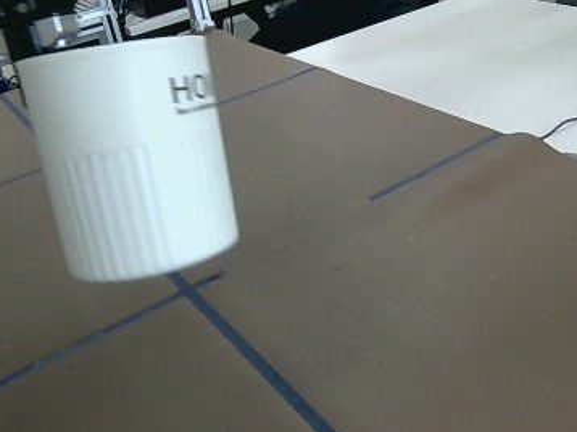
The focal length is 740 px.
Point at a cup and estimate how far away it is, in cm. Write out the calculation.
Location: (124, 118)
Opposite edges: (109, 46), (150, 274)
Size in the image = sqrt((150 - 109)^2 + (274 - 46)^2) = 232 px
Physical size ≈ 10.7 cm
Distance from the camera = focal length * physical size / size in the image = 740 * 10.7 / 232 = 34.1 cm
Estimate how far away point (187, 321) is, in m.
0.629
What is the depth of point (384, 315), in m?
0.599
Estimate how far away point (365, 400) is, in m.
0.517
